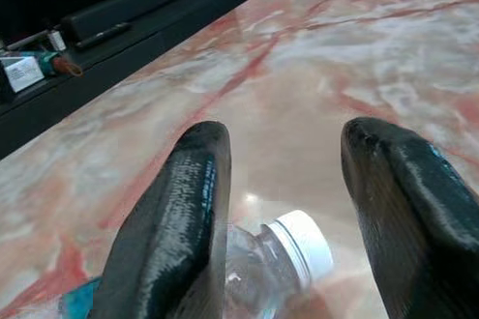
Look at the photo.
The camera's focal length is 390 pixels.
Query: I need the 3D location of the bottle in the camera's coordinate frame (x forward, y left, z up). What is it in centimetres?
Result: (14.3, -1.1, -3.6)
